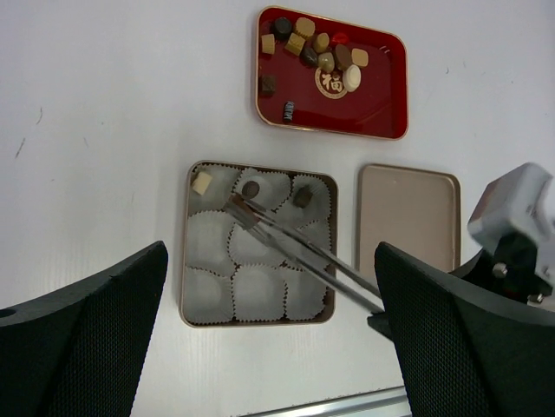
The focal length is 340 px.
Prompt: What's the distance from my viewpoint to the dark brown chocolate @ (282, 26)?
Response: About 462 millimeters.

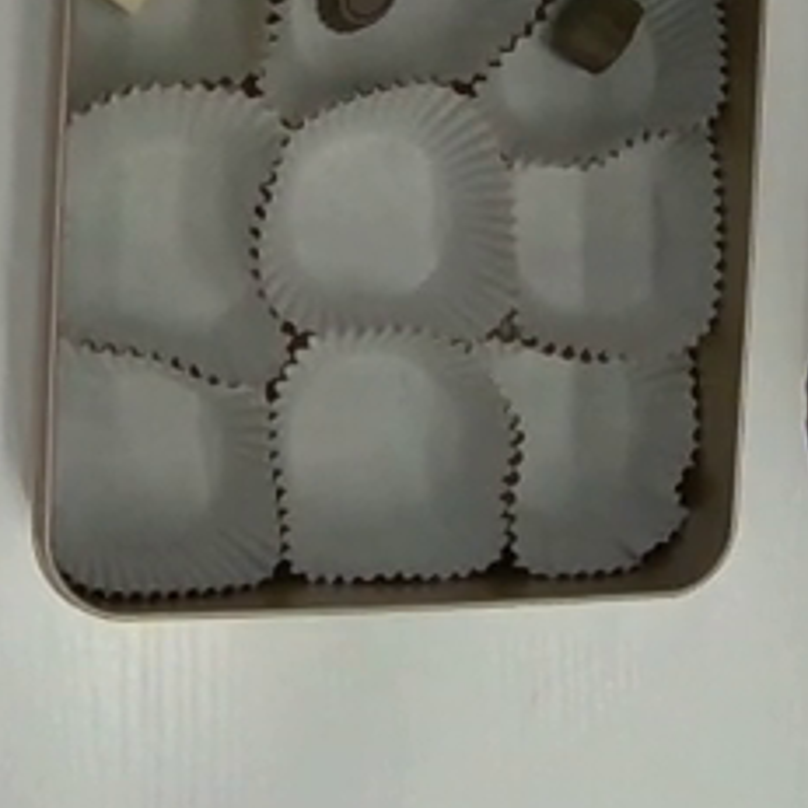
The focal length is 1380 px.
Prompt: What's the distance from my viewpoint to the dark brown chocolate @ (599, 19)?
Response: About 391 millimeters.

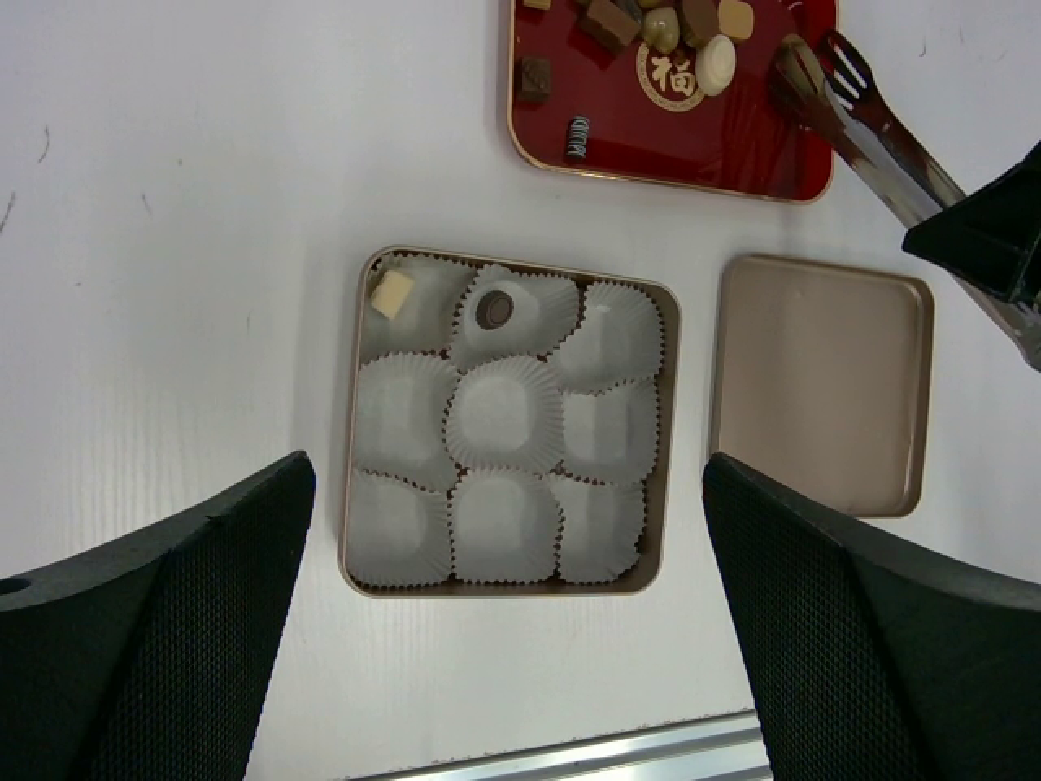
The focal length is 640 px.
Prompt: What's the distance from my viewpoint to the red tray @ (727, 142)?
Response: About 440 millimeters.

